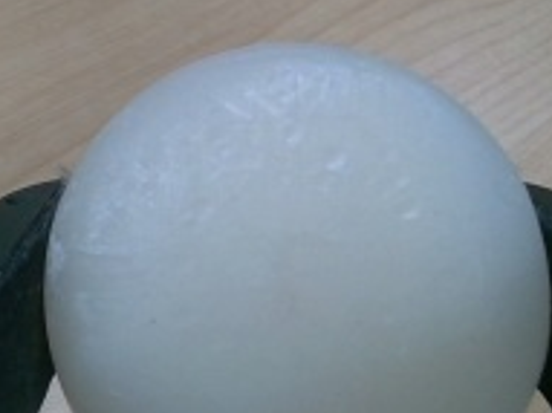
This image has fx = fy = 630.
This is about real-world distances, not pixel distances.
spatial distance the point at <108, 365> to the point at <195, 310> = 0.012 meters.
lens-to-point at <512, 356> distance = 0.078 meters.
the point at <302, 287> depth value = 0.071 meters.
the point at <105, 212> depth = 0.074 meters.
